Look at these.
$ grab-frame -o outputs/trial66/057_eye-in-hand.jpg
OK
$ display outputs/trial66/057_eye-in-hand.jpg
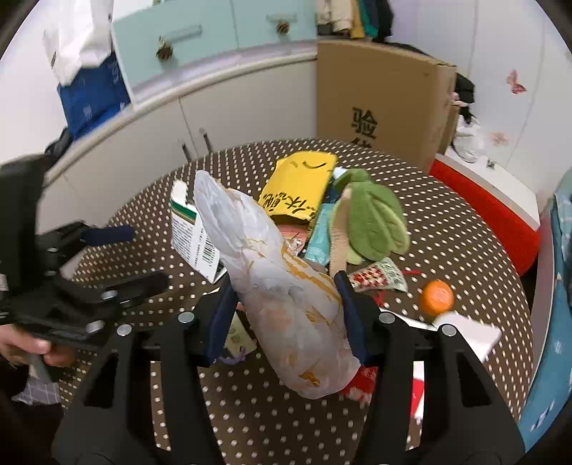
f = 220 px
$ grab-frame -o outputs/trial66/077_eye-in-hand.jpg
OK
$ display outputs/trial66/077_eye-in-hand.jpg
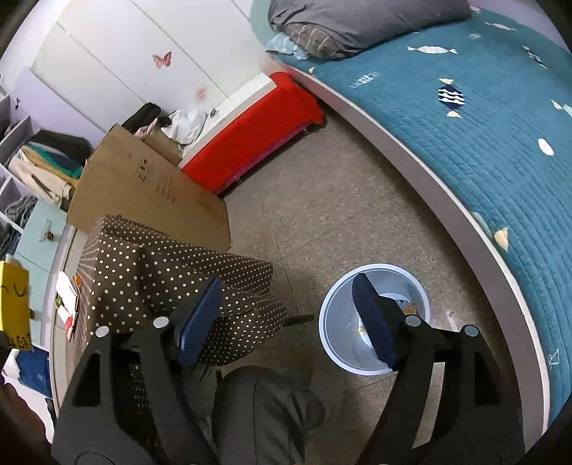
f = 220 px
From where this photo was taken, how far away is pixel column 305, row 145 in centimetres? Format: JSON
{"estimate_cm": 118.2}
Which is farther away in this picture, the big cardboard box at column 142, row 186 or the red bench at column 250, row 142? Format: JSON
{"estimate": "red bench"}
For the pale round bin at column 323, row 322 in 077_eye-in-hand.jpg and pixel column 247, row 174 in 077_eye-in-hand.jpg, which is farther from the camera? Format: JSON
{"estimate": "pixel column 247, row 174 in 077_eye-in-hand.jpg"}
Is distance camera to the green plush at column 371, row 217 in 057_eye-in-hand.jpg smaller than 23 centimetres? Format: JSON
{"estimate": true}
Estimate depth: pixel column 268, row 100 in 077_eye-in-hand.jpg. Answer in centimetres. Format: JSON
{"estimate_cm": 96.7}
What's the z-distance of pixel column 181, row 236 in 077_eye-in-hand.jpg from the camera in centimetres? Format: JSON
{"estimate_cm": 87.2}
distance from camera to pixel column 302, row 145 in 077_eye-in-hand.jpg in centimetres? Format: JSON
{"estimate_cm": 119.4}
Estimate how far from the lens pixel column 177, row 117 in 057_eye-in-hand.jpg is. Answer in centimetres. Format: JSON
{"estimate_cm": 50.1}
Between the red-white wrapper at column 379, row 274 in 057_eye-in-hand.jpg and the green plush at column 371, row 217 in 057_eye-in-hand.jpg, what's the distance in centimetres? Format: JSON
{"estimate_cm": 4.8}
